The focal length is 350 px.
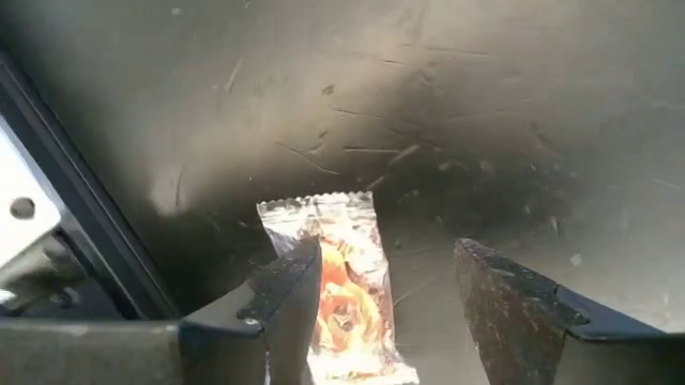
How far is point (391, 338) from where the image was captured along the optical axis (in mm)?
134

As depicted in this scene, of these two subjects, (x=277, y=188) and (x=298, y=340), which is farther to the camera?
(x=277, y=188)

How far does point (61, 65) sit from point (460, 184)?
15.5 centimetres

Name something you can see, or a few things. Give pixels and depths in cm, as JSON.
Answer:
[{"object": "small candy", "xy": [340, 288], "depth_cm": 12.9}]

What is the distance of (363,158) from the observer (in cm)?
12.1

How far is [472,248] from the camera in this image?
0.094 m

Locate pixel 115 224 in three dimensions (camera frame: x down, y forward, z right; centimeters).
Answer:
(1.1, 13.8, -9.3)

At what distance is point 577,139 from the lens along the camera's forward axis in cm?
10.8

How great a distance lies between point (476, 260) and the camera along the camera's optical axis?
0.283 ft

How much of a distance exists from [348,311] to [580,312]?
0.278 ft

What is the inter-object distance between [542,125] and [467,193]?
0.031 metres

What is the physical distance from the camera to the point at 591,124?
10.7 cm

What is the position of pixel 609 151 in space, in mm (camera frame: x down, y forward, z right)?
(-14, 108, 83)

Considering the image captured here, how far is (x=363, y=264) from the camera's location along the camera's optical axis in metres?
0.128

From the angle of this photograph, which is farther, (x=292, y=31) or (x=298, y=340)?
(x=292, y=31)

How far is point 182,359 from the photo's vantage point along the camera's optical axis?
3.8 cm

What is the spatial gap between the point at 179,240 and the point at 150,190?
0.023 metres
